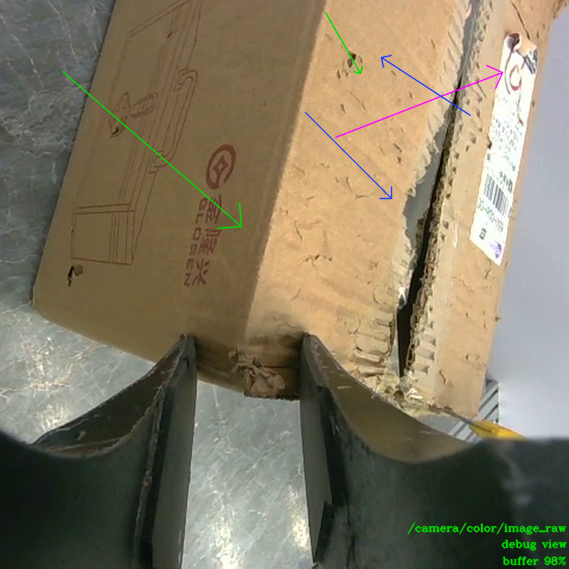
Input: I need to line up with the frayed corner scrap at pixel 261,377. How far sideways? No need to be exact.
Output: 4mm to the right
